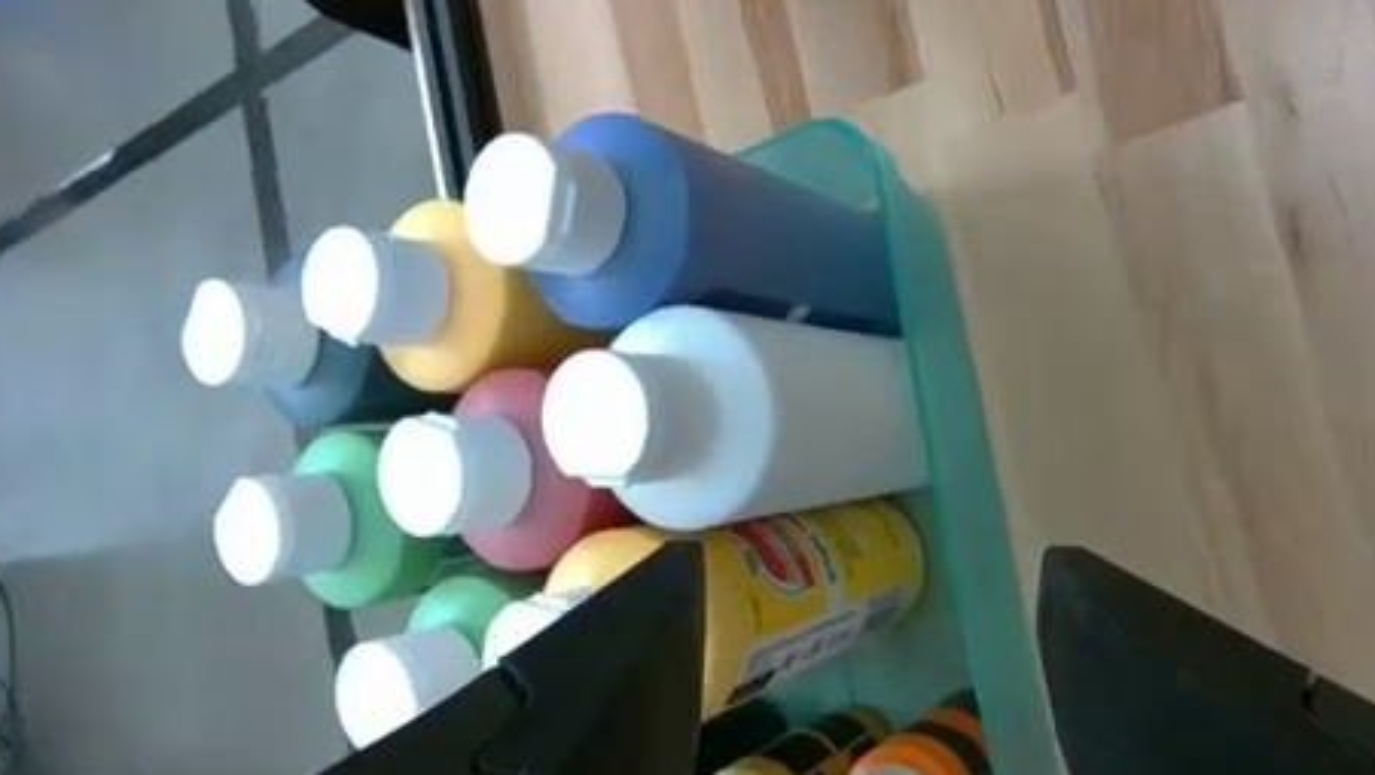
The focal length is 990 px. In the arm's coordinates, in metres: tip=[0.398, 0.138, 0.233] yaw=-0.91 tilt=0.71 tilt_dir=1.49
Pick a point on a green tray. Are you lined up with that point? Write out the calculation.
Green tray: pixel (974, 639)
Where the gripper would land if lowered straight down: (1228, 565)
Offset right in the image ~ -0.055 m
Offset up in the image ~ -0.019 m
Image right, in the arm's axes = (cos(yaw), sin(yaw)) = (cos(-0.91), sin(-0.91)) = (0.614, -0.790)
Image up, in the arm's axes = (-sin(yaw), cos(yaw)) = (0.790, 0.614)
Move = offset right * image right + offset up * image up = -0.055 * (0.614, -0.790) + (-0.019) * (0.790, 0.614) = (-0.049, 0.032) m
New position = tip + move = (0.398, 0.138) + (-0.049, 0.032) = (0.349, 0.170) m
Length of the move = sqrt((-0.049)**2 + 0.032**2) = 0.059 m
Lined up (within 0.02 m)? 0.059 >= 0.02, so no
